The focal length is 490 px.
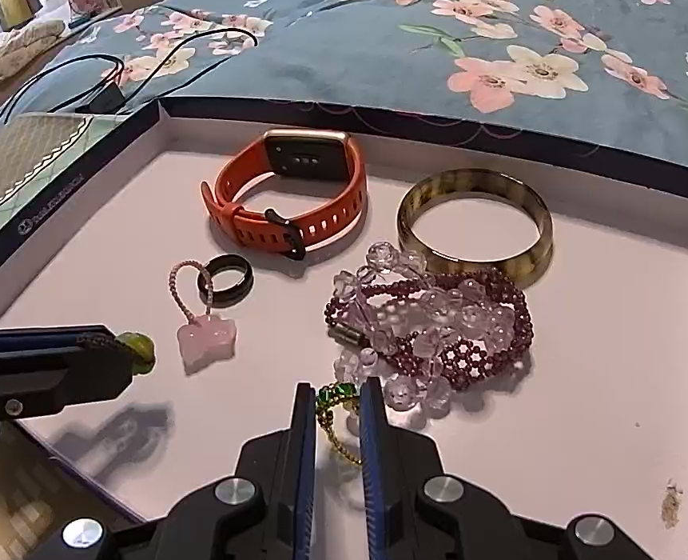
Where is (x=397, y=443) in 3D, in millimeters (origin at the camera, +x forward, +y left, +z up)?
(96, -11, -33)

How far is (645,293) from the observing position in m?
0.161

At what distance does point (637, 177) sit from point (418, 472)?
159mm

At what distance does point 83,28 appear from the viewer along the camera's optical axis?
1.887 metres

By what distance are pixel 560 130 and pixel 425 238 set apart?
24.2 centimetres

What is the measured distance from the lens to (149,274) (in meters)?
0.204

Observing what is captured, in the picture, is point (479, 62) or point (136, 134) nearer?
point (136, 134)

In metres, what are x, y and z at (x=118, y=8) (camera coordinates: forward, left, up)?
(1.990, 1.118, 1.355)

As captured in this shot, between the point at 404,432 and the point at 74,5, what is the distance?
2758 mm

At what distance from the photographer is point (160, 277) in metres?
0.202

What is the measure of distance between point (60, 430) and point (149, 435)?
0.040m

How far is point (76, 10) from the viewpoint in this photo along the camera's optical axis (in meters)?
1.980

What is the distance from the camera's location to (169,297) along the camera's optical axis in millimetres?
193

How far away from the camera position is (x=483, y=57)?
43.5cm

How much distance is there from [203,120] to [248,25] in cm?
65.8

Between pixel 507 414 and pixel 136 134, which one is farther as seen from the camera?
pixel 136 134

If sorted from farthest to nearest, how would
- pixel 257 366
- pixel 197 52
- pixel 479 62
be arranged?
1. pixel 197 52
2. pixel 479 62
3. pixel 257 366

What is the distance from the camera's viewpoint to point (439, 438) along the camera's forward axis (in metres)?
0.138

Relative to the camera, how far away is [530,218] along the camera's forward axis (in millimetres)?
194

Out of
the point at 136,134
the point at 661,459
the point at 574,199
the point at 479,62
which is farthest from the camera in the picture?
the point at 479,62

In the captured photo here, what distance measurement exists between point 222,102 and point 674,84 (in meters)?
0.520

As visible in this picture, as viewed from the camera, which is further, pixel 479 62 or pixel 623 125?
pixel 479 62

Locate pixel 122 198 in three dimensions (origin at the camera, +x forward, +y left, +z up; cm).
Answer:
(25.0, 12.2, 4.5)
